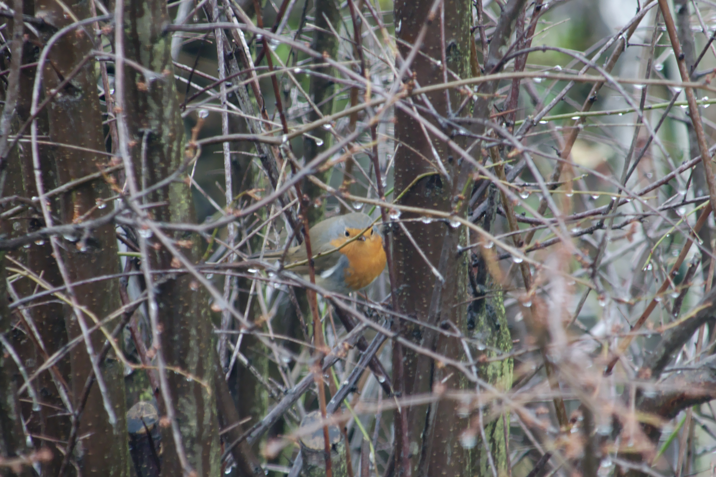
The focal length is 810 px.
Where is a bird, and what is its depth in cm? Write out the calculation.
Location: (339, 252)
Edges: (252, 257), (382, 248)
Size in pixels = sqrt((382 - 252)^2 + (257 - 248)^2) = 130 px
Actual size: about 12.0 cm
Distance from the camera = focal length * actual size / size in pixels = 810 * 12.0 / 130 = 74.8 cm
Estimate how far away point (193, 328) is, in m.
0.51
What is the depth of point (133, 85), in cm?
48.6
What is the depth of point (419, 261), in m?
0.56
